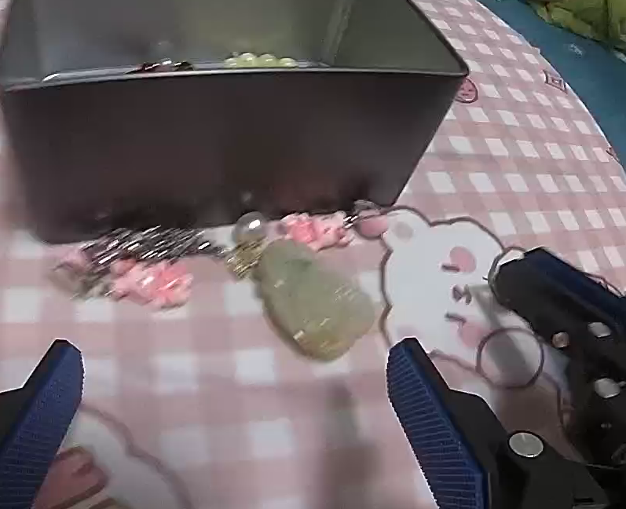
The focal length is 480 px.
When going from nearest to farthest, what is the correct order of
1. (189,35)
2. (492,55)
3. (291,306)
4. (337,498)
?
(337,498)
(291,306)
(189,35)
(492,55)

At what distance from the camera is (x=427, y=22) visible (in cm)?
16.0

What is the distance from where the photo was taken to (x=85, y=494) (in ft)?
0.360

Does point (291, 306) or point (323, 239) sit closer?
point (291, 306)

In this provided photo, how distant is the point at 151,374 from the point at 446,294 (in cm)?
11.1

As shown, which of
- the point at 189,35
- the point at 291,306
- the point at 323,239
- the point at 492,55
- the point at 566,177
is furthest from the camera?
the point at 492,55

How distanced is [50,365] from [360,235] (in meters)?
0.124

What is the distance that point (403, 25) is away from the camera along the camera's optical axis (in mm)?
172

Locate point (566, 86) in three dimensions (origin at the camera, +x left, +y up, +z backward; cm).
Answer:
(-19.6, 12.0, -31.5)

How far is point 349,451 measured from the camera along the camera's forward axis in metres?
0.139

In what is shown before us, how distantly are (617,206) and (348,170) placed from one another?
191 mm

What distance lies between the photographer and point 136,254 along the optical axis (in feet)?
0.495

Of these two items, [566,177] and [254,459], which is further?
[566,177]

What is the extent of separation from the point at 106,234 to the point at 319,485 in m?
0.106

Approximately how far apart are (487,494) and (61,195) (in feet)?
0.442

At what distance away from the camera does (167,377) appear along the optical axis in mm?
137

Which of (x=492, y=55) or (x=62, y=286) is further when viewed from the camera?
(x=492, y=55)

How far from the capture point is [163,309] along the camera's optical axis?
0.148 metres

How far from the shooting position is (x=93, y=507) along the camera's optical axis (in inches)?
4.27

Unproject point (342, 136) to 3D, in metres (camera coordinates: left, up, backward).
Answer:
(-0.010, 0.037, -0.151)

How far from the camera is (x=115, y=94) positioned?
10.8cm

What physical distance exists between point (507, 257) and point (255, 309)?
11.4 cm

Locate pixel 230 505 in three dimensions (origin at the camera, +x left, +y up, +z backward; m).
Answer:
(0.021, -0.070, -0.121)
